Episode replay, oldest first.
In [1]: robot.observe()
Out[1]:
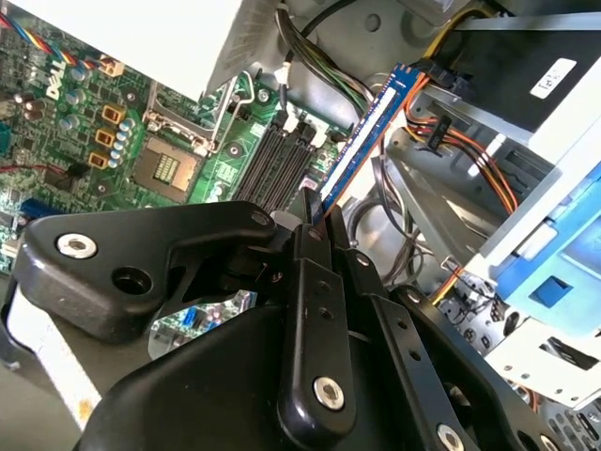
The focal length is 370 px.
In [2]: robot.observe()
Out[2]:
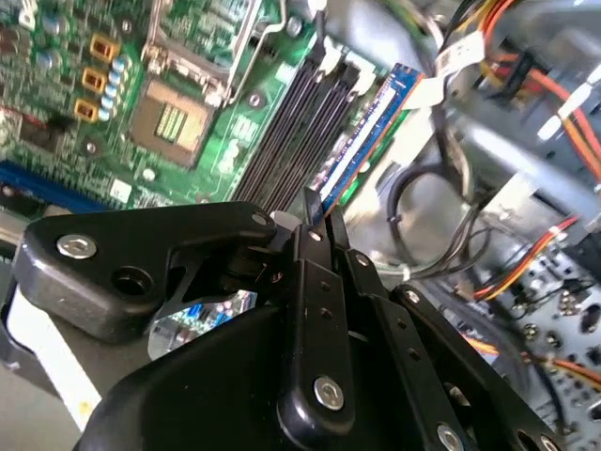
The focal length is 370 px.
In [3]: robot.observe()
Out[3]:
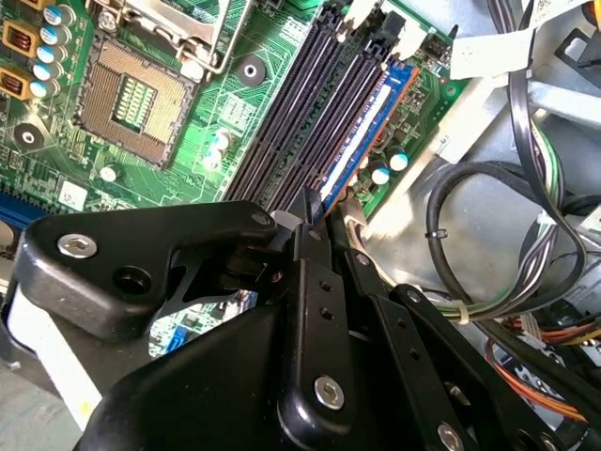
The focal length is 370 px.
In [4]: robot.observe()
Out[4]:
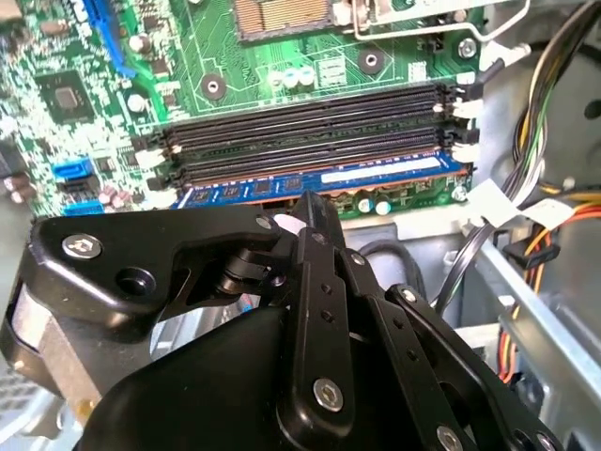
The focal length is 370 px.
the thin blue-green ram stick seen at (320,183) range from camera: 170 millimeters
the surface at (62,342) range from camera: 63 millimeters
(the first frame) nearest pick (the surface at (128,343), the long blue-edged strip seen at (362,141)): The surface at (128,343)
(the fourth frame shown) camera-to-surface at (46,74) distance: 172 millimeters
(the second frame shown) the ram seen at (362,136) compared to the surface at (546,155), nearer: The ram seen at (362,136)
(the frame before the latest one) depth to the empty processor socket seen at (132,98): 157 millimeters
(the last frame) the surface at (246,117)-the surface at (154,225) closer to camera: The surface at (154,225)
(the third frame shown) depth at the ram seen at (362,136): 147 millimeters
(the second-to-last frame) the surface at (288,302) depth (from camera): 87 millimeters
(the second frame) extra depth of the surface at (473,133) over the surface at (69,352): 104 millimeters
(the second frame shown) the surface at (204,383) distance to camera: 61 millimeters
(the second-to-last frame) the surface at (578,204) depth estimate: 162 millimeters
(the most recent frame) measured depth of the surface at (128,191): 201 millimeters
